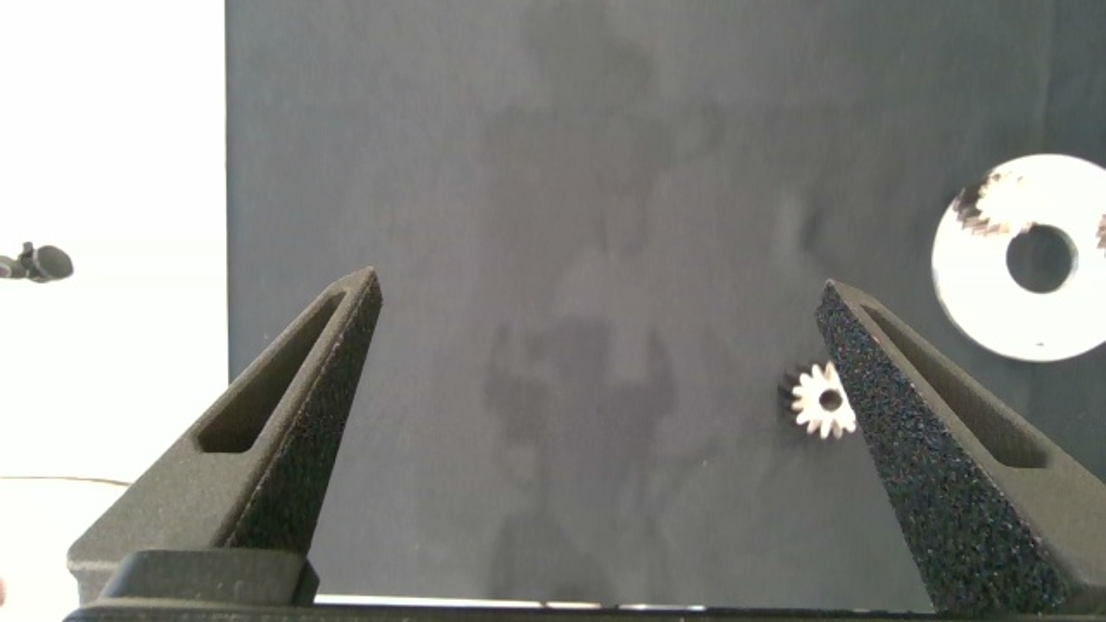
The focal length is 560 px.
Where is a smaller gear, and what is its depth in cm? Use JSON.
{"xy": [813, 387], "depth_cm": 38.5}
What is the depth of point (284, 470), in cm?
7.8
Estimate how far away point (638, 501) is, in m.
0.41
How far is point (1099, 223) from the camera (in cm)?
38.4
